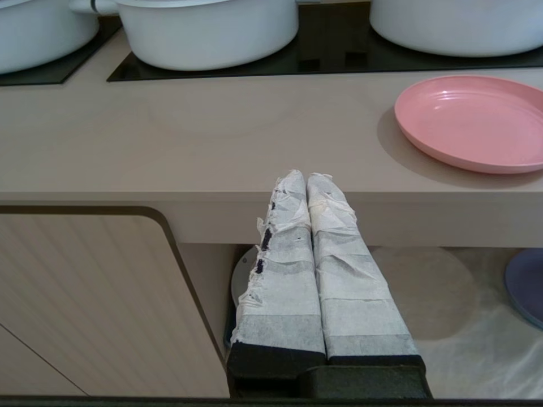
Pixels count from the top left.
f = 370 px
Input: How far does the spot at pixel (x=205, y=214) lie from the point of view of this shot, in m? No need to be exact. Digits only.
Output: 0.43
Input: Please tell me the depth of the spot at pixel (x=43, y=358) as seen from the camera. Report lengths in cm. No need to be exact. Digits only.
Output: 80
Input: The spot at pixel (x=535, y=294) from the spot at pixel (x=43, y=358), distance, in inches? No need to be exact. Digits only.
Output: 41
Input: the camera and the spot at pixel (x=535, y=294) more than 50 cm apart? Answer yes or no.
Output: Yes
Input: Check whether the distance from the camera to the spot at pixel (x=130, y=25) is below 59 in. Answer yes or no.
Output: Yes
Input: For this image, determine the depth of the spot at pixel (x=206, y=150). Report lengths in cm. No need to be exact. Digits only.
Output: 46
